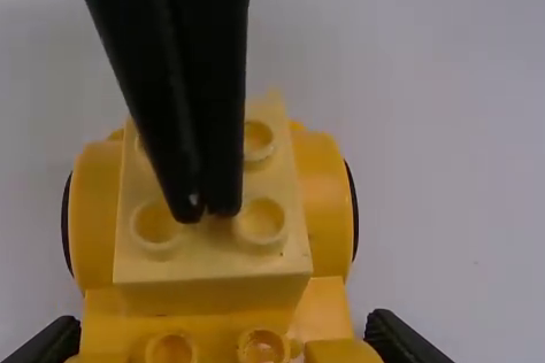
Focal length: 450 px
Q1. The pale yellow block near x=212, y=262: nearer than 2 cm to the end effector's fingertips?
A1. no

